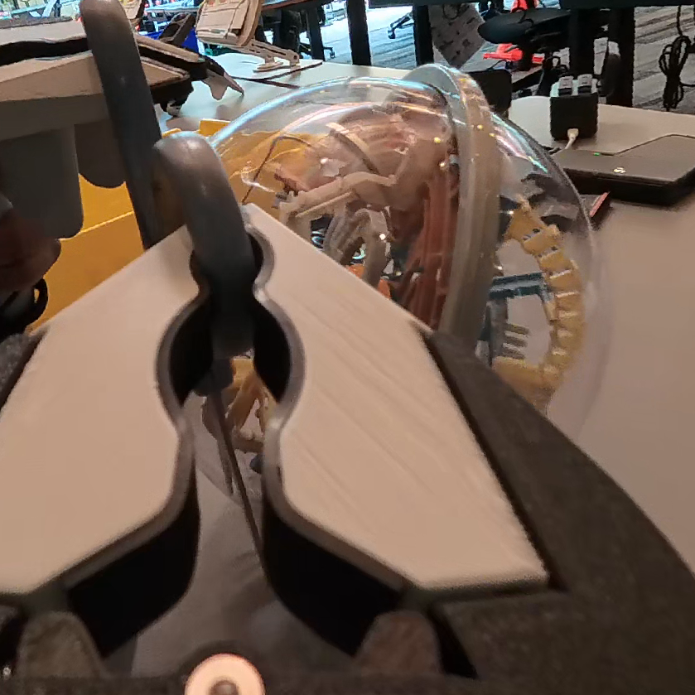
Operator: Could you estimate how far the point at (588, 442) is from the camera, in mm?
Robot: 370 mm
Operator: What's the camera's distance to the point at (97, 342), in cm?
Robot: 9.0 cm
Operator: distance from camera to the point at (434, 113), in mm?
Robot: 201 mm
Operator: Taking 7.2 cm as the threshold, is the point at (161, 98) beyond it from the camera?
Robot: Yes
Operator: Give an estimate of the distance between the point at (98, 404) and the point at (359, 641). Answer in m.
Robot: 0.041 m
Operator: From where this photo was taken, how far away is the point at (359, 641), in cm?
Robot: 7.7 cm
